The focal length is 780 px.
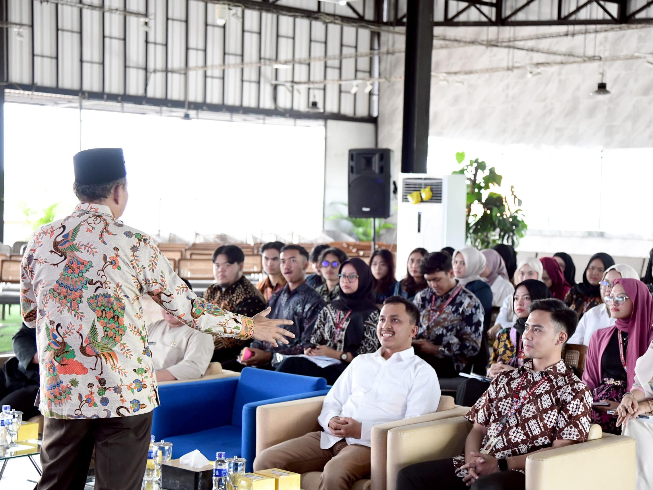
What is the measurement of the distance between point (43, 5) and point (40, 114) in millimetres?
2084

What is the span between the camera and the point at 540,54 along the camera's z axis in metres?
15.7

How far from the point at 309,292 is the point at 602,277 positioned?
2307 mm

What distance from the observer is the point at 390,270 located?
21.4ft

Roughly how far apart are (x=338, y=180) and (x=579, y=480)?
53.2ft

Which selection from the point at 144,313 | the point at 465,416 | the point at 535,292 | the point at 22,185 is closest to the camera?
the point at 465,416

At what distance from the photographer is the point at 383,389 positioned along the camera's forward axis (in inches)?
142

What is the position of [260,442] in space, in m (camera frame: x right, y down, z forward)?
(-0.31, 0.94, 3.68)

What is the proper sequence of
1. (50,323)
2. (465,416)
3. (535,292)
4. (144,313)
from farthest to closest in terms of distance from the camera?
(144,313) > (535,292) > (465,416) > (50,323)

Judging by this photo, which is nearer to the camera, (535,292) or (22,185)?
(535,292)

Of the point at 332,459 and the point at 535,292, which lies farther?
the point at 535,292

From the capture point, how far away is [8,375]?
15.3 ft

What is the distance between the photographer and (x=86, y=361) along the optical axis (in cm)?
228

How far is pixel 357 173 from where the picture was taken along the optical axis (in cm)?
1063

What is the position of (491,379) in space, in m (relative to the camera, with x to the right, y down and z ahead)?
(0.96, 0.78, 4.50)

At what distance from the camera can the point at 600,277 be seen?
6255 mm

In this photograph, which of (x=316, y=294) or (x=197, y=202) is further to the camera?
(x=197, y=202)

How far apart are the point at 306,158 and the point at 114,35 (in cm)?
529

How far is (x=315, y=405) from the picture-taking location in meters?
3.84

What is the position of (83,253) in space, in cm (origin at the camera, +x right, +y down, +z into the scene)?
(-71, 2, 229)

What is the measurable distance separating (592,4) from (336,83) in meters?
6.10

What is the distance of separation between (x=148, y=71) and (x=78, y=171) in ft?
48.1

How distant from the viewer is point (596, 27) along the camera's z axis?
14.4 m
